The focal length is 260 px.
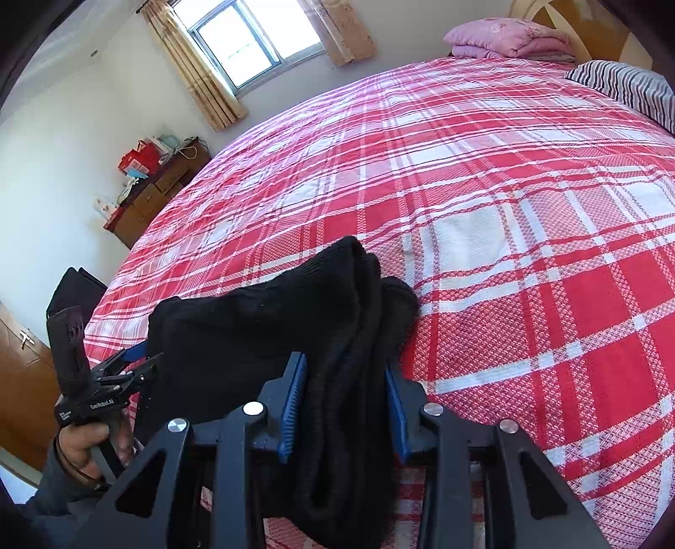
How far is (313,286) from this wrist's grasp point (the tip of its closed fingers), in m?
0.043

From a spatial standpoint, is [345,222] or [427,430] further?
[345,222]

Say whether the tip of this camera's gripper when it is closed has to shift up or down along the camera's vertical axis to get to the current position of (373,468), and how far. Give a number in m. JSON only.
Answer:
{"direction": "down", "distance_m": 0.036}

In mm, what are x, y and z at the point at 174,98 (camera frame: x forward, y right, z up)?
(1688, -1701, 1979)

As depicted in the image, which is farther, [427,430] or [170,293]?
[170,293]

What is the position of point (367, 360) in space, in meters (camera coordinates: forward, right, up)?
(0.107, 0.012, -0.029)

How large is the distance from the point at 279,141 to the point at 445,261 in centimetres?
64.8

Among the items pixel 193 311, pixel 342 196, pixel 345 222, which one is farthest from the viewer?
pixel 342 196

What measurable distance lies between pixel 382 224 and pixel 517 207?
10.2cm

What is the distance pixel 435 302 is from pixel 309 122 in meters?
0.715

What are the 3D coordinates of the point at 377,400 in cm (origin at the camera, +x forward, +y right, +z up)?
(10.0, 1.6, -4.5)

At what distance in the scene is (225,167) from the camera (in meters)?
0.757

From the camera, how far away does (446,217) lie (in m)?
0.156

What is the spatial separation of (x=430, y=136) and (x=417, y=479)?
0.352 meters

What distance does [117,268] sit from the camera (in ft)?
5.573

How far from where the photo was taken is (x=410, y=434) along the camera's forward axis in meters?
0.066

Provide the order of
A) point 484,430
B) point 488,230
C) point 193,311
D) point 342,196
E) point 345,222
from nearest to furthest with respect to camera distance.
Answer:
point 484,430, point 488,230, point 193,311, point 345,222, point 342,196

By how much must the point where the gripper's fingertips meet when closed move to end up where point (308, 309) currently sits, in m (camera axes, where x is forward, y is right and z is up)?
(0.009, -0.018, 0.026)

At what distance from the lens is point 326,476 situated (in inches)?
3.19

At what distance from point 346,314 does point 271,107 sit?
2511 millimetres

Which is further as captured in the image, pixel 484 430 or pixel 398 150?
pixel 398 150

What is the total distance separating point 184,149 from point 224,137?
427mm

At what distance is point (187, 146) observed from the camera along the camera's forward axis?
1.950 metres

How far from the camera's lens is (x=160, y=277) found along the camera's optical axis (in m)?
0.398

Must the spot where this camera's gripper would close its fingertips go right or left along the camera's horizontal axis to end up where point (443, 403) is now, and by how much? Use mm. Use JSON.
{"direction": "right", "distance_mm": 43}

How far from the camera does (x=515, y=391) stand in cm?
8.0

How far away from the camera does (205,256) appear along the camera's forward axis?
349mm
